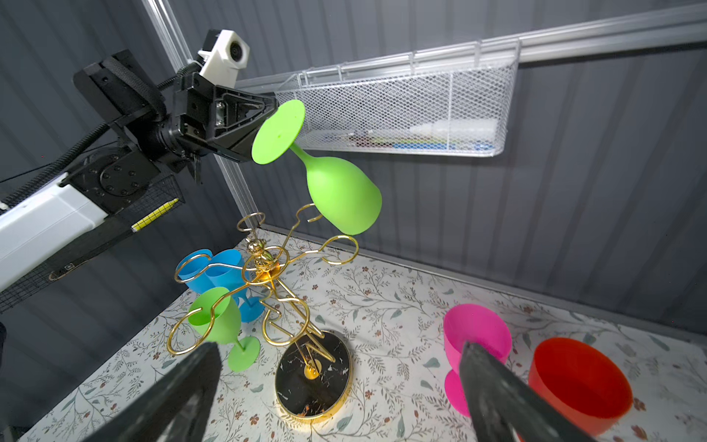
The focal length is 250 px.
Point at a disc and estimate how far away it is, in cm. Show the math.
Location: (310, 399)
Edge pixels: (275, 385), (351, 369)
Size in the image = sqrt((351 - 275)^2 + (385 - 369)^2) = 78 px
Actual size: about 15.1 cm
Depth = focal length * actual size / size in the image = 250 * 15.1 / 78 = 48.4 cm
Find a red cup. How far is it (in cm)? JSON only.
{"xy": [575, 378], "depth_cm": 31.7}
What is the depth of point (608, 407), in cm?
28.1
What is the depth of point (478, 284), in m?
0.586
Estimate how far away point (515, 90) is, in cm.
38.7
